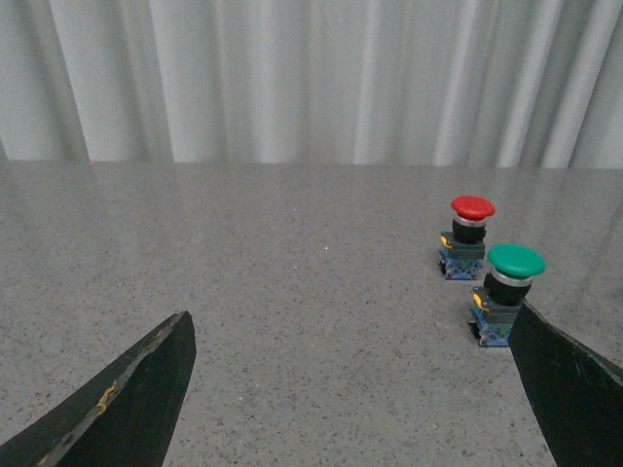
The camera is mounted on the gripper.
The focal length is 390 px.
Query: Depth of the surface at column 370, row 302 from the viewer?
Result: 34.8 cm
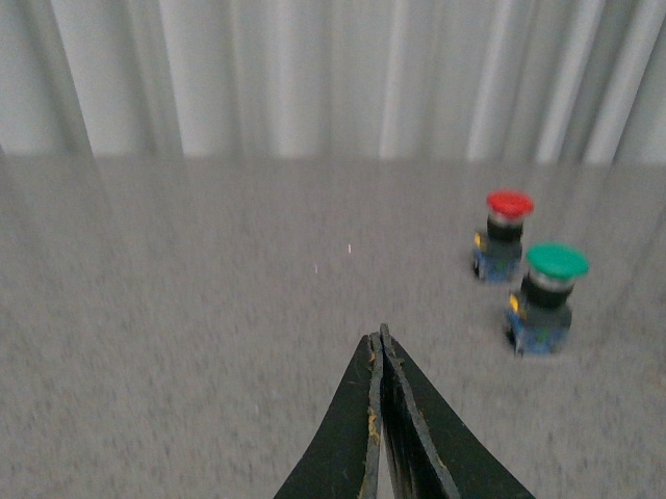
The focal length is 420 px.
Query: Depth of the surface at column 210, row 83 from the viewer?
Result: 63.3 cm
